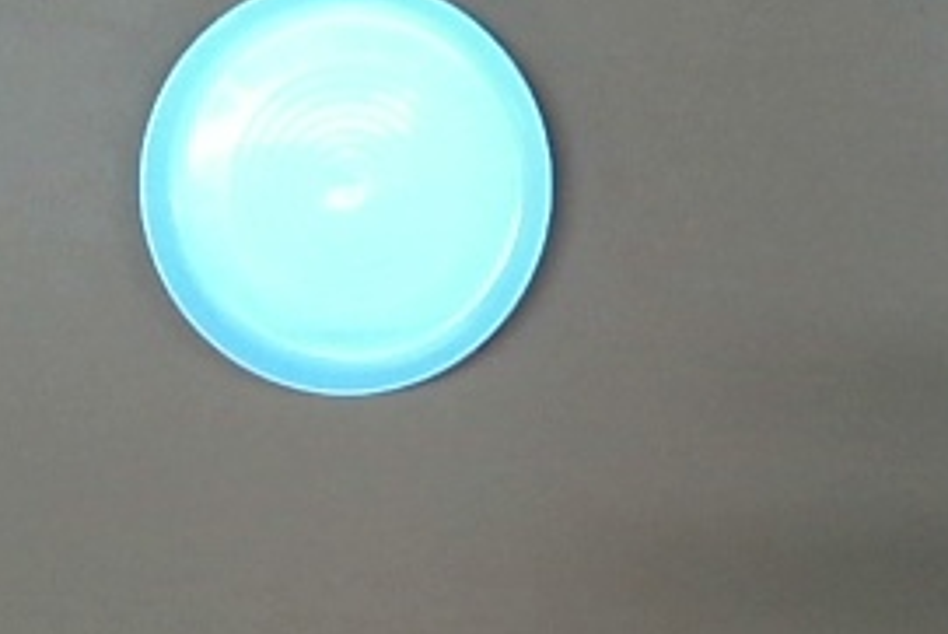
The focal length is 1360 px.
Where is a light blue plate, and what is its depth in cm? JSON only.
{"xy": [344, 155], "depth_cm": 61.3}
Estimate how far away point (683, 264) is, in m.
0.615
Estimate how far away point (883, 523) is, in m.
0.623
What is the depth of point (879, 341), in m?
0.612
